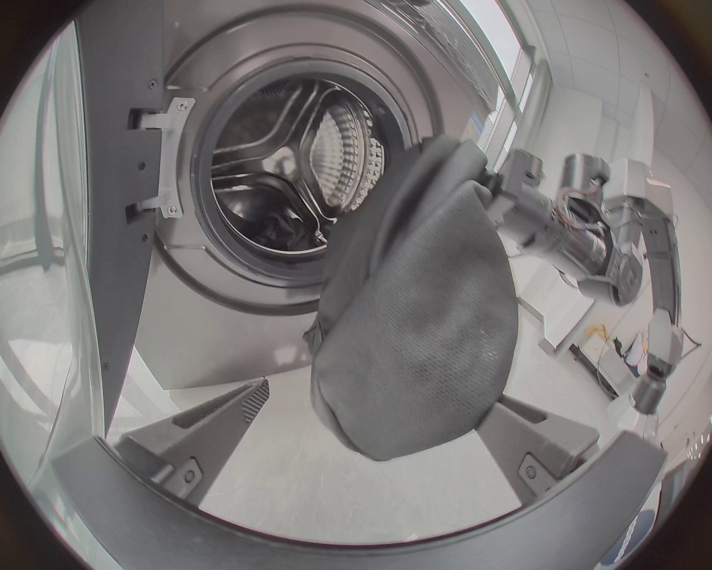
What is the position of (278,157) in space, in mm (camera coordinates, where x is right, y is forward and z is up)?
(-188, 399, 310)

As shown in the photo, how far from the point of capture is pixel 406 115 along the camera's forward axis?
227mm

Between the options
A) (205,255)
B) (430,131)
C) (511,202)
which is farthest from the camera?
(430,131)

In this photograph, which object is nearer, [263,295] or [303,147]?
[263,295]

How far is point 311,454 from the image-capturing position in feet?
1.08

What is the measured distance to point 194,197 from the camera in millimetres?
165

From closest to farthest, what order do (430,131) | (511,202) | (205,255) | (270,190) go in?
(511,202), (205,255), (430,131), (270,190)

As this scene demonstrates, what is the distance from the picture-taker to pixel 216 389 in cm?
35.2

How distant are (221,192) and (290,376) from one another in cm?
50.5

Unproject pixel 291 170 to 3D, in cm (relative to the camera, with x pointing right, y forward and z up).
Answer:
(-16.3, 43.4, 29.1)

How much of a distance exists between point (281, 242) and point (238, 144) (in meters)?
0.27

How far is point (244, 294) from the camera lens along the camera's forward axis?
0.27m

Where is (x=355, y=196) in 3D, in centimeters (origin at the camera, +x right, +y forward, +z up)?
(0.1, 60.0, 29.0)

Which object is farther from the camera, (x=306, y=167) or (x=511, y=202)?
(x=306, y=167)

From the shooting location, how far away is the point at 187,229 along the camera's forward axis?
0.18 m

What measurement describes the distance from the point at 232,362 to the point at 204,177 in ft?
1.13

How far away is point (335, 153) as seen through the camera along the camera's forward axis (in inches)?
19.22

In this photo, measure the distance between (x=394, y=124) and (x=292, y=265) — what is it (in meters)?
0.28

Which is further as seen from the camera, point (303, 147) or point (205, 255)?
point (303, 147)

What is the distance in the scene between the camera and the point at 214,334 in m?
0.28

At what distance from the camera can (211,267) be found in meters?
0.22

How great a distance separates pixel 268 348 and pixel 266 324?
7.5 cm

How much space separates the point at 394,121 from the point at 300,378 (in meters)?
0.59
